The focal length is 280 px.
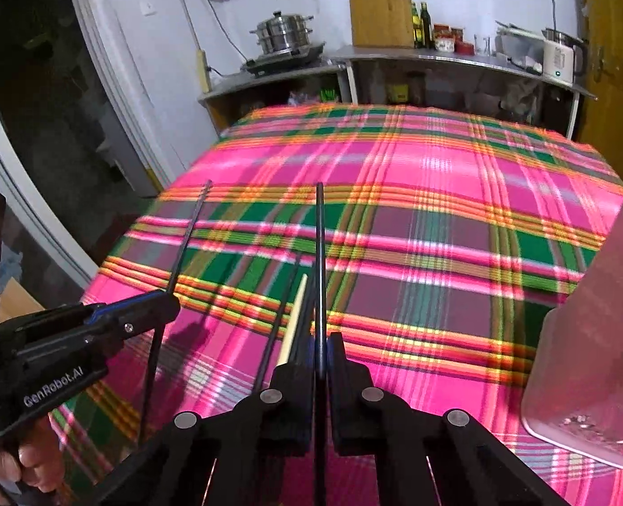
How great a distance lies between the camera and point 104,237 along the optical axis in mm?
1793

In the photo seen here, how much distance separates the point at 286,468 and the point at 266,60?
131.4 centimetres

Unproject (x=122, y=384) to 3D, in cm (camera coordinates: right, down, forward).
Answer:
(-17.0, 11.3, 18.2)

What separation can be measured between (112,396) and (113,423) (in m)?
0.026

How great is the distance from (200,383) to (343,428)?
0.484 ft

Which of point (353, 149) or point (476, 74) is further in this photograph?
point (476, 74)

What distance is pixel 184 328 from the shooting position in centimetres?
21.0

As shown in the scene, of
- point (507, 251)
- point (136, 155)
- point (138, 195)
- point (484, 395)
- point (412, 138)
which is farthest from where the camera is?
point (138, 195)

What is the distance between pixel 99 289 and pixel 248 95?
1.294 metres

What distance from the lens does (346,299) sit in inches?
7.71

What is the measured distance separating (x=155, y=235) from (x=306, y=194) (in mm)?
198

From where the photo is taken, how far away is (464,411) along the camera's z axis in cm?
6.2

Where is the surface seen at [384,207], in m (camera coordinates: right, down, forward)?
(0.067, -0.043, 0.245)

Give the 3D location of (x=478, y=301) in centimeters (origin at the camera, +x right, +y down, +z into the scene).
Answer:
(11.9, 3.3, 16.8)

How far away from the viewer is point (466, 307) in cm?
16.8

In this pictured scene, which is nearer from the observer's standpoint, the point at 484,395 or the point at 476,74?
the point at 484,395

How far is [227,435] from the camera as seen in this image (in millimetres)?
60

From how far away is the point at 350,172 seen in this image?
0.296 metres

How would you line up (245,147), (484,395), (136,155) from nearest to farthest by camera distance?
(484,395)
(245,147)
(136,155)

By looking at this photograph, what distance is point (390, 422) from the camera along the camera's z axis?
6.4cm

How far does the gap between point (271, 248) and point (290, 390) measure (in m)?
0.175

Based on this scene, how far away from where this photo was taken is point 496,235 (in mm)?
200

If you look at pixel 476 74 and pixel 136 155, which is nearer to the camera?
pixel 476 74
